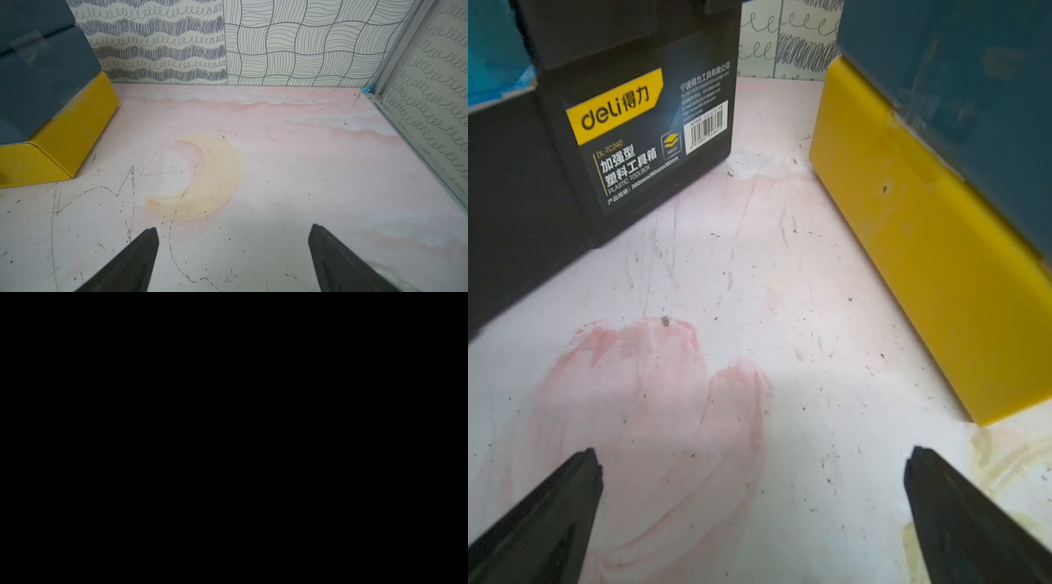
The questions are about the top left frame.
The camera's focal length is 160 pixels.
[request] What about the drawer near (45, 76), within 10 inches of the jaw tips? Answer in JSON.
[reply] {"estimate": false}
